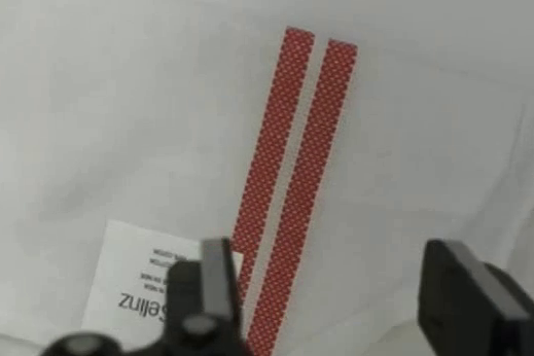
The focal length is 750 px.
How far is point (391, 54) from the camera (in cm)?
25.7
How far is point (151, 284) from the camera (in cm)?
28.2
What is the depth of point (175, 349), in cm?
12.1
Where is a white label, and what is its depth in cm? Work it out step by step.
Position in the image: (140, 250)
Opposite edges: (127, 339), (155, 231)
Apparent size = sqrt((155 - 127)**2 + (339 - 231)**2) = 112 px
True size ~ 4.3 cm
Depth = focal length * true size / apparent size = 750 * 4.3 / 112 = 28.8 cm
